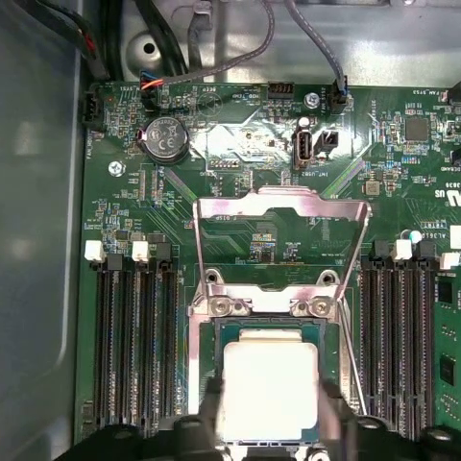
1. Let me know whether the coin battery exceeds 4 centimeters in width. Answer yes or no.
no
2. In terms of distance to the camera, which is greater: the coin battery or the cpu cover?
the coin battery
